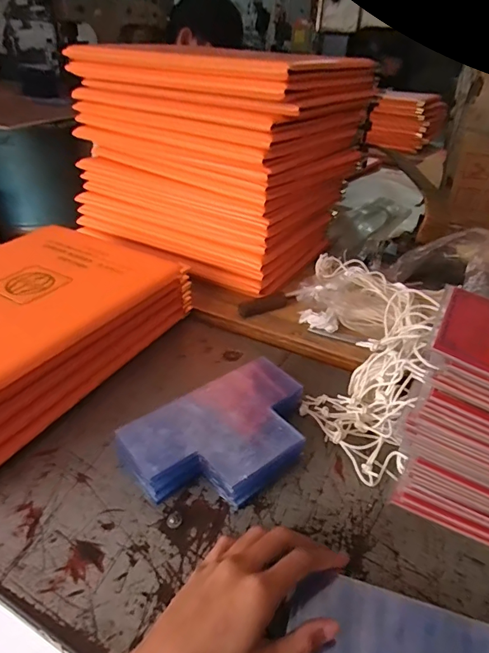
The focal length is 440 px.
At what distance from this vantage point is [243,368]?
453 mm

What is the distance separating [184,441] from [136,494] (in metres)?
0.057

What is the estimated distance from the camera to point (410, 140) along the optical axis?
137.3 cm

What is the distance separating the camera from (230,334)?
0.542 m

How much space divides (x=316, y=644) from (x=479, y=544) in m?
0.160

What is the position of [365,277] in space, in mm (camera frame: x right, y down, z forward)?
(163, -66, 586)

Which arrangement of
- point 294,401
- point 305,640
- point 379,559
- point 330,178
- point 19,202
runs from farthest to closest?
point 19,202
point 330,178
point 294,401
point 379,559
point 305,640

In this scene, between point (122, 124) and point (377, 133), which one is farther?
point (377, 133)

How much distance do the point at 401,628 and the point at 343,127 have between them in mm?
537

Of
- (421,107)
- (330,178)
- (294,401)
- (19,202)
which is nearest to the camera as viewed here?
(294,401)

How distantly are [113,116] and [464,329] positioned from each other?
55.4 cm

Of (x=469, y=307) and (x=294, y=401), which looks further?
(x=294, y=401)

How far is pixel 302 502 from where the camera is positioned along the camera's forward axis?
1.189ft

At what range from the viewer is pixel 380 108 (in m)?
1.329

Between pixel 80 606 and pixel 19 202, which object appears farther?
pixel 19 202

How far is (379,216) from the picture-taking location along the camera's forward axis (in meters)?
0.853

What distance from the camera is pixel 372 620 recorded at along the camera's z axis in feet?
0.921

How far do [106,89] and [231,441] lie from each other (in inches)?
19.91

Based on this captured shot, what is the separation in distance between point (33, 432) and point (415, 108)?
1.389 metres

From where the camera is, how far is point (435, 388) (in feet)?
1.054

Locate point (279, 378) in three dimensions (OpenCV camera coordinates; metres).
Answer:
(0.035, 0.052, 0.441)

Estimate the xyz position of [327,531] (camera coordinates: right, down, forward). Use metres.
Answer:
(0.065, 0.160, 0.340)

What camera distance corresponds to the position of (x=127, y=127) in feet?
2.069
